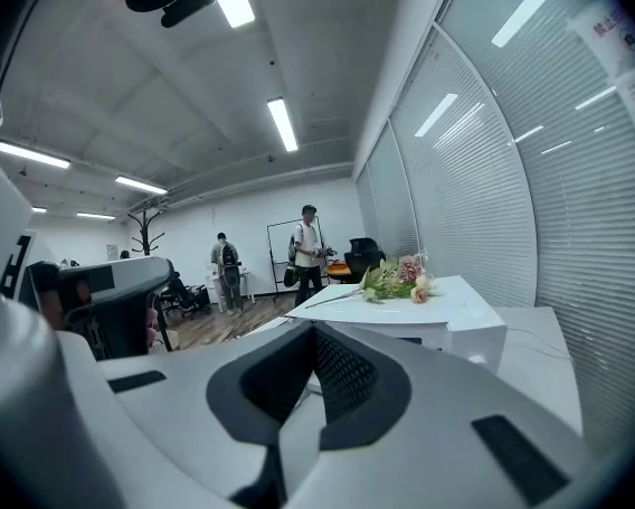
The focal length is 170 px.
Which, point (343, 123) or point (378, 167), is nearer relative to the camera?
point (378, 167)

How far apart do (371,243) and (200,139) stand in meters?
4.417

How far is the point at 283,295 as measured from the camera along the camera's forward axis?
471.4 cm

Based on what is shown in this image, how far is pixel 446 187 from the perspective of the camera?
1.089 meters

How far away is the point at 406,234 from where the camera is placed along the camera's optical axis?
6.640 ft

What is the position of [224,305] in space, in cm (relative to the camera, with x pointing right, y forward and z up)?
(-245.2, 405.2, -138.8)

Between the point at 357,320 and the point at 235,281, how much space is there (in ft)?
13.071

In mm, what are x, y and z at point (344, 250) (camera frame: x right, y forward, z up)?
(719, 4394, 115)

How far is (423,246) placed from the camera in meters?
1.685

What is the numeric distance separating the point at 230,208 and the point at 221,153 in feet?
5.300

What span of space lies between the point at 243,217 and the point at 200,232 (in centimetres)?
163.6

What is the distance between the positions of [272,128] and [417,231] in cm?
374.7

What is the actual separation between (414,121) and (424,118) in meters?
0.166

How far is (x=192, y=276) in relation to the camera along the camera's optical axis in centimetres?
480.8

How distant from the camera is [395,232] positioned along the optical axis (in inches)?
93.38

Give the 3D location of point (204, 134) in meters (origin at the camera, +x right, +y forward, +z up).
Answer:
(-2.616, 2.891, 2.727)

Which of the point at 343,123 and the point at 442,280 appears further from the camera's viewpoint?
the point at 343,123

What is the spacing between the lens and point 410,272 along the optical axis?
0.395 meters

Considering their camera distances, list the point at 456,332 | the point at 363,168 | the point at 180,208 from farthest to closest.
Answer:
the point at 180,208, the point at 363,168, the point at 456,332

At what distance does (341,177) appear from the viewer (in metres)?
4.292

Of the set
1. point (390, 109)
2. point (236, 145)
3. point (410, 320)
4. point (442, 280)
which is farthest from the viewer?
point (236, 145)

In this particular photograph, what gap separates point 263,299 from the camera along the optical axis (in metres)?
4.638

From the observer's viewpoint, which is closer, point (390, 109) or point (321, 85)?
point (390, 109)
